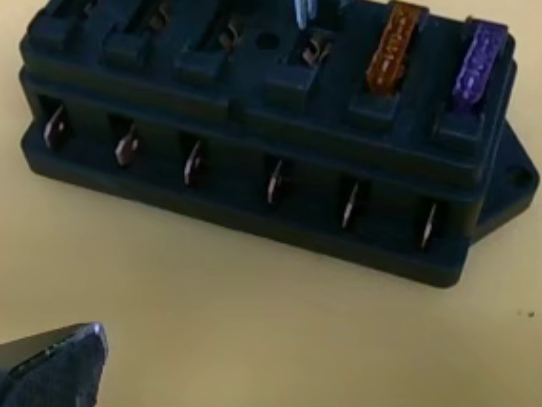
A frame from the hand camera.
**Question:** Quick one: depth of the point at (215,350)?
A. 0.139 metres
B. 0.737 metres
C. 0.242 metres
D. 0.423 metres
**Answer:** A.

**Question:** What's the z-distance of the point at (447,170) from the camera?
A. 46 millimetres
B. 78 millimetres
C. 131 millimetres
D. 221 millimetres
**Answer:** C.

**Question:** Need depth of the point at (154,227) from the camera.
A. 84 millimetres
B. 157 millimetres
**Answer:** B.

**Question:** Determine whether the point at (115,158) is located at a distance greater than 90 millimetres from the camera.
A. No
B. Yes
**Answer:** B.

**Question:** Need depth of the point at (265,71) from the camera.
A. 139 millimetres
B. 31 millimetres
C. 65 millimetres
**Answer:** A.

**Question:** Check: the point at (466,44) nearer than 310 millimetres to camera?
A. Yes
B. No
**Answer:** A.

